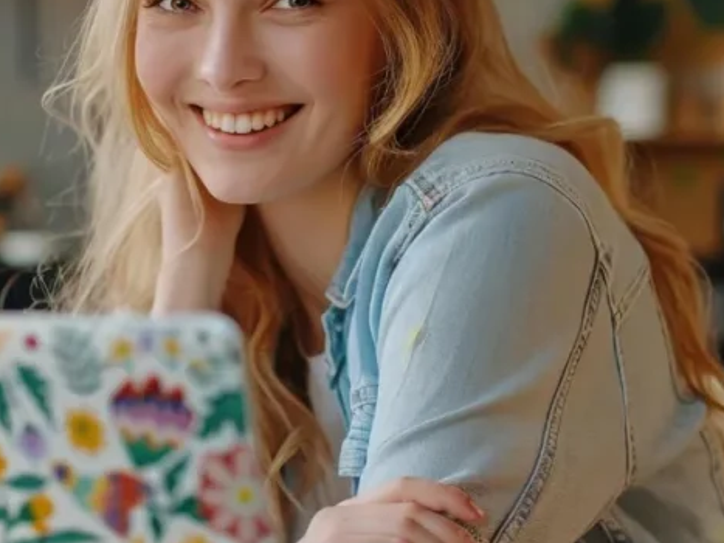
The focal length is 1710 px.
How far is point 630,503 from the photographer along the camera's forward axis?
1.25m

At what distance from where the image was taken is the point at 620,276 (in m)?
1.15

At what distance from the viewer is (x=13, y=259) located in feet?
12.6

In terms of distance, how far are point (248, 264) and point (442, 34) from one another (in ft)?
0.91

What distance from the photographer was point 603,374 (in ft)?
3.60

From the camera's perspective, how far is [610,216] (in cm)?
115

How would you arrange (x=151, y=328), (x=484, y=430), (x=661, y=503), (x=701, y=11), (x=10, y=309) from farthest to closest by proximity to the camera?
(x=701, y=11), (x=10, y=309), (x=661, y=503), (x=484, y=430), (x=151, y=328)

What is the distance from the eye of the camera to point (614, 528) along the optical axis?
1204 millimetres

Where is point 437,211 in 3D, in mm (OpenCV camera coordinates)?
(48, -38, 1101)

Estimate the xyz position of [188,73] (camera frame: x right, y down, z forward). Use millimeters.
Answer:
(-134, -153, 1310)

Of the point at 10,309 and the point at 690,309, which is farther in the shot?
the point at 10,309

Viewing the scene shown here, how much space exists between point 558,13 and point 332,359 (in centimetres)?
341

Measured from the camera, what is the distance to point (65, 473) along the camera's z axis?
1.82ft

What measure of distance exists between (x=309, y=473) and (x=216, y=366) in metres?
0.83

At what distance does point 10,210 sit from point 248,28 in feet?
9.68

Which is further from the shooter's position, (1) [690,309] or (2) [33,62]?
(2) [33,62]

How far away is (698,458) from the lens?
127 centimetres

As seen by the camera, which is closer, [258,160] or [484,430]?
[484,430]

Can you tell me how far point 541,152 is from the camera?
1142 millimetres

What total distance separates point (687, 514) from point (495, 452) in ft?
0.97

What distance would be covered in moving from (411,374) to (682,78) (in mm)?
3747

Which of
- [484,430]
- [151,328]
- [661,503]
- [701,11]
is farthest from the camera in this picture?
[701,11]

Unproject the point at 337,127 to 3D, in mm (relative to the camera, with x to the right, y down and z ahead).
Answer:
(-19, -110, 1305)
